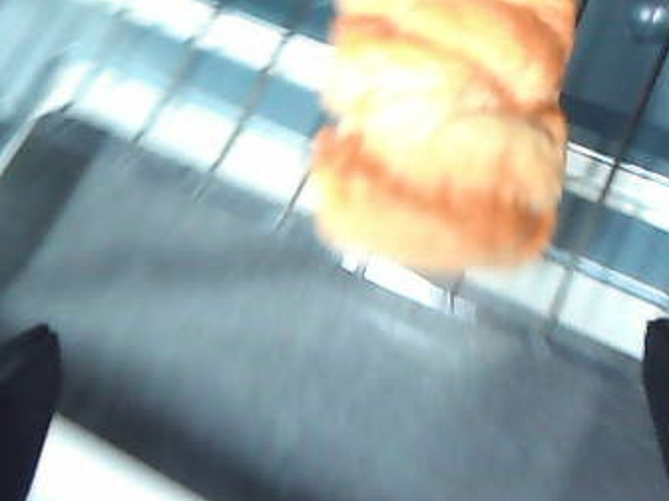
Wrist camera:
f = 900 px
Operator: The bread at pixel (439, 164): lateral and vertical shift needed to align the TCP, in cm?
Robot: Jog 1.7 centimeters right and 0.2 centimeters up.
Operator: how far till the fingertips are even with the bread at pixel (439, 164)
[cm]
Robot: Still 6.1 centimeters.
